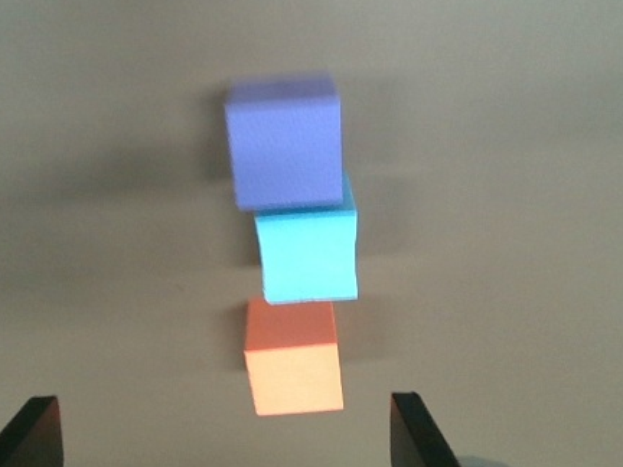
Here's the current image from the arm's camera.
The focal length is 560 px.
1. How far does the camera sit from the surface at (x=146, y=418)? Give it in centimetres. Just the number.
49
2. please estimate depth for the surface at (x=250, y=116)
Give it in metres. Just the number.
0.29
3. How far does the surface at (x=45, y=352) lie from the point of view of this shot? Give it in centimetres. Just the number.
45
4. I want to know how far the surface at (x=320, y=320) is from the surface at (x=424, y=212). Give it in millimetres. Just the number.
104
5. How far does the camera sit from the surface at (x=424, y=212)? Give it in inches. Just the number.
16
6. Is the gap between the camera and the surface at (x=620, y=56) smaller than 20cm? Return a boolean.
false
